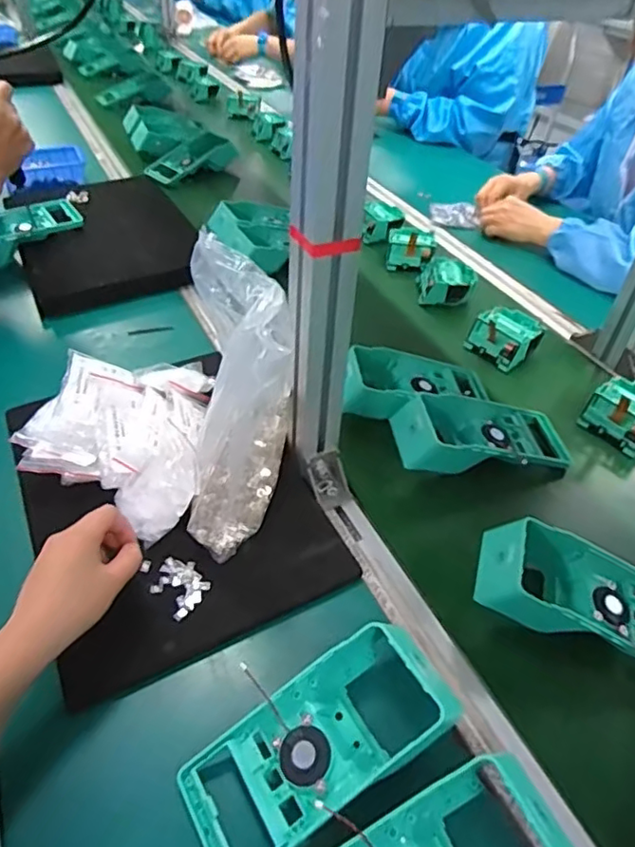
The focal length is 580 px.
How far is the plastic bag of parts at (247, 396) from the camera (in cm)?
50.3
